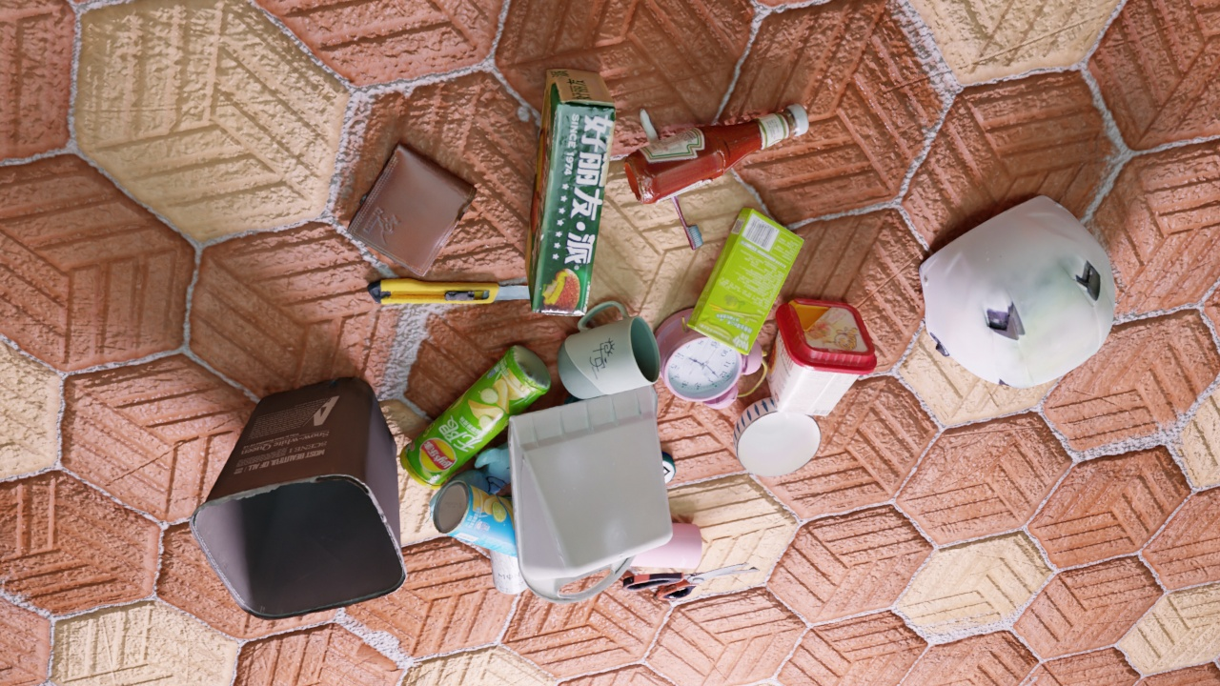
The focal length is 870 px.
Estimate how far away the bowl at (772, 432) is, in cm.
118.8
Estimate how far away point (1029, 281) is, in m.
1.014
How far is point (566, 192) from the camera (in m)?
0.903
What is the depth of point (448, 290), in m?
1.028
